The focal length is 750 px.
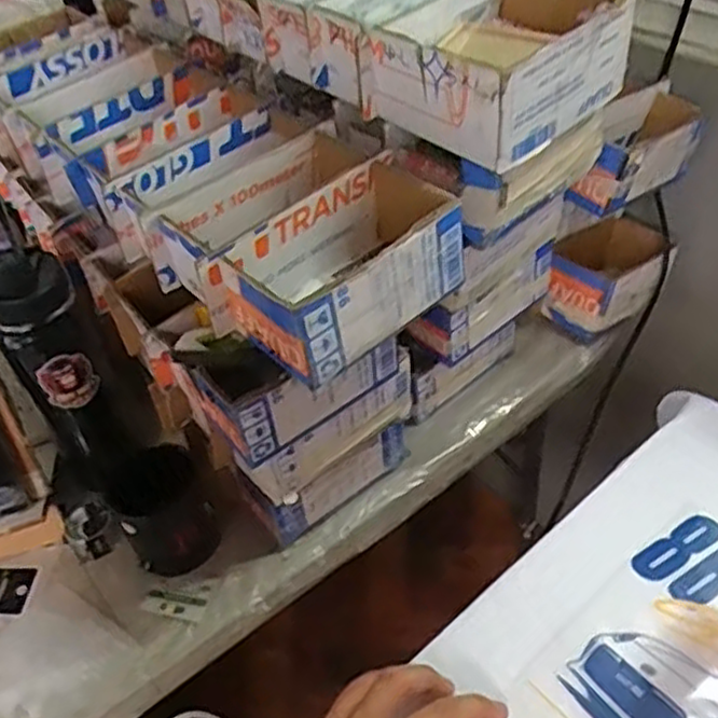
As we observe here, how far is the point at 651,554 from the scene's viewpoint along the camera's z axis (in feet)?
1.709

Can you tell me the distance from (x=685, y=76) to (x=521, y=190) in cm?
33.9

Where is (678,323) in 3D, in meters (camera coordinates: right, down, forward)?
(0.378, -0.041, 0.888)

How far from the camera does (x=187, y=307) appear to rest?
1.974 ft

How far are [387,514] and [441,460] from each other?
80 millimetres

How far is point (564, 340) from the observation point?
0.858 meters

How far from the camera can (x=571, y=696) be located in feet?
1.509

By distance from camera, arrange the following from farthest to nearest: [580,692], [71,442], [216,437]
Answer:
[71,442]
[216,437]
[580,692]

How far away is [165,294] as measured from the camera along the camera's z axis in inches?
23.65

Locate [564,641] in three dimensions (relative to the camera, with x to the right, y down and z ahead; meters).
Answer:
(0.133, 0.183, 0.484)

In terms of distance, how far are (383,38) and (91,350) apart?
414 millimetres

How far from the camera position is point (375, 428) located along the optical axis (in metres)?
0.675

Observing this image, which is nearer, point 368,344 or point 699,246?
point 368,344

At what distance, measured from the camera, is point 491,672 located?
47.2cm

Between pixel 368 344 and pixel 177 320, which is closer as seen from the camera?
pixel 368 344

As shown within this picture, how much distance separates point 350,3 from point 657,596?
0.501 meters

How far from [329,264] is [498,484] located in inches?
37.23

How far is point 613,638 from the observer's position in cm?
48.2

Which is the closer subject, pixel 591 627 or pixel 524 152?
pixel 591 627

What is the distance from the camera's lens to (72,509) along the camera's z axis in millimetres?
742

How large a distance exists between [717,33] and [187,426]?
672 mm

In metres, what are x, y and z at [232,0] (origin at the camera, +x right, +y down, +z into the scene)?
(-0.114, -0.324, 0.677)

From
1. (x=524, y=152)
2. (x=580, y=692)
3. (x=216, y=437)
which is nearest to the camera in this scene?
(x=580, y=692)
